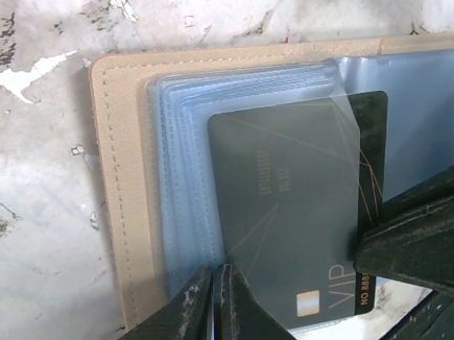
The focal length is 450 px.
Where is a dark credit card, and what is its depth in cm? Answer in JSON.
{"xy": [297, 152], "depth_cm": 14.0}
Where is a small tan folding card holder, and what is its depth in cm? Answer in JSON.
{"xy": [122, 72], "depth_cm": 12.0}
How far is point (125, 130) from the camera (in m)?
0.125
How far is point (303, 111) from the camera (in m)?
0.137
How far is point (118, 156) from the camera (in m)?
0.127
